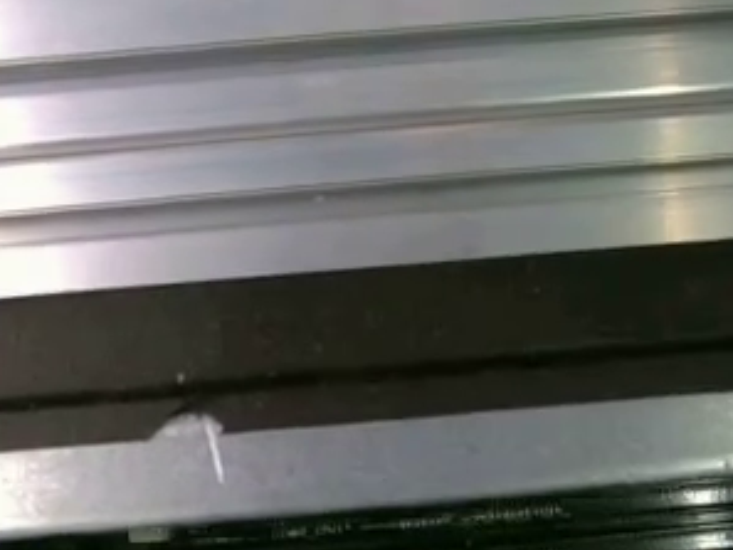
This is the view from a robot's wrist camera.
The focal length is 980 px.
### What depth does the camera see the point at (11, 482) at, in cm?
around 7.3 centimetres

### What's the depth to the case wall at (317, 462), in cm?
around 7.4 centimetres

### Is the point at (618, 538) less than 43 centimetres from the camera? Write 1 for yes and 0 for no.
1

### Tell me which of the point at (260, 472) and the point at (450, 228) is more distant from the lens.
the point at (450, 228)

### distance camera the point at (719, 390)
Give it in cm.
around 7.5 centimetres

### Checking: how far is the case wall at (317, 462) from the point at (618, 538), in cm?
around 16.1 centimetres

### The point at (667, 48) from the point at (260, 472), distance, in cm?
around 22.6 centimetres

